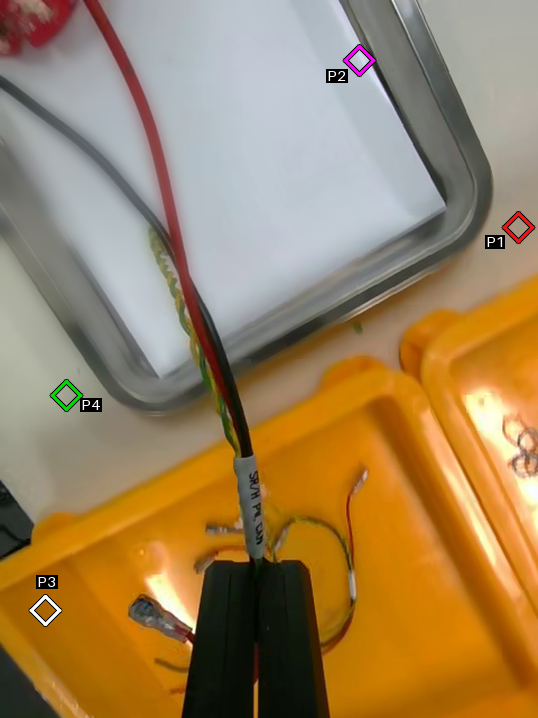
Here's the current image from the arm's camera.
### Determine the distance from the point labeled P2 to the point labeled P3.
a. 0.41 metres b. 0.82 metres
a

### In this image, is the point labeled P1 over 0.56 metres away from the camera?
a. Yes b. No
b

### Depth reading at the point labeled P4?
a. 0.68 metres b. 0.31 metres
b

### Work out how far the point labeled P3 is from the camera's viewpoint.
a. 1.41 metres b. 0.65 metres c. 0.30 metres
c

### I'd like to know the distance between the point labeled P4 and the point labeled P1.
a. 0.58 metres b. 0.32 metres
b

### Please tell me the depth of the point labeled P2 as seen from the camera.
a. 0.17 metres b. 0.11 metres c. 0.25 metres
c

